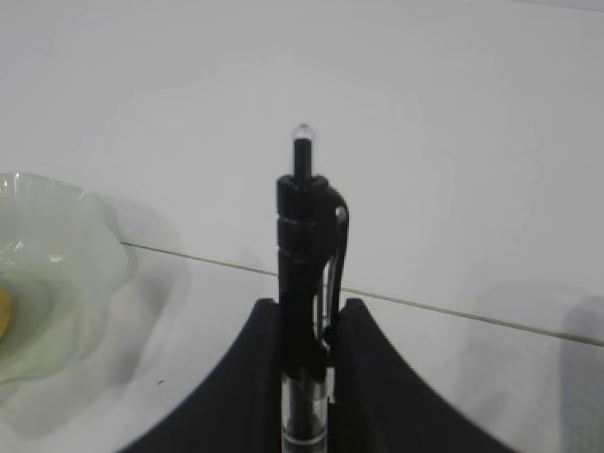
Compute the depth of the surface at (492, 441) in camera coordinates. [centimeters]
7
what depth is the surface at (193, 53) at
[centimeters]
64
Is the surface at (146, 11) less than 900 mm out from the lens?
Yes
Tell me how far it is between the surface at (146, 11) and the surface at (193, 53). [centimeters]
15
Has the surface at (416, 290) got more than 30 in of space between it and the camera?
No
